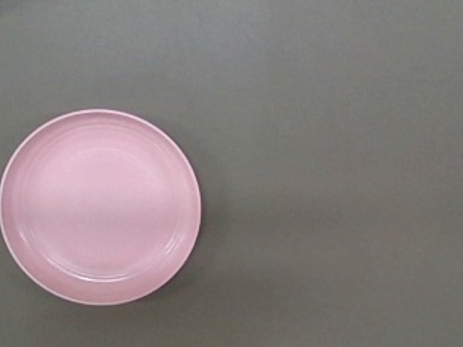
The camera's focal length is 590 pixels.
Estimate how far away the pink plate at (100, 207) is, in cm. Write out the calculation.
True size ≈ 19.8 cm
Edges: (29, 137), (170, 278)
Size in the image = sqrt((170 - 29)^2 + (278 - 137)^2) = 199 px
Depth = focal length * true size / size in the image = 590 * 19.8 / 199 = 58.7 cm
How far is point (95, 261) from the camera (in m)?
0.609
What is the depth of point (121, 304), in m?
0.621
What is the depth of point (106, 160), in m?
0.594
